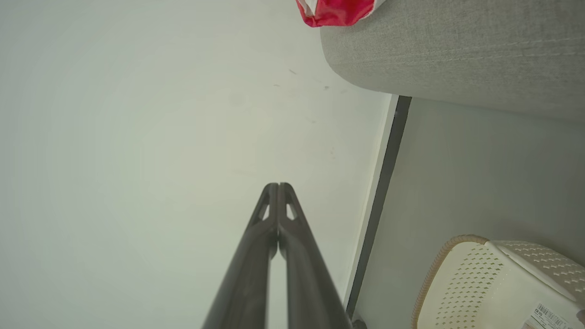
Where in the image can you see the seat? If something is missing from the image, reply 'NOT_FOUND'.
(459, 46)
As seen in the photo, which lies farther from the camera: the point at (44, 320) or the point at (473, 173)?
In terms of distance to the camera, between the point at (44, 320) and the point at (473, 173) the larger belongs to the point at (44, 320).
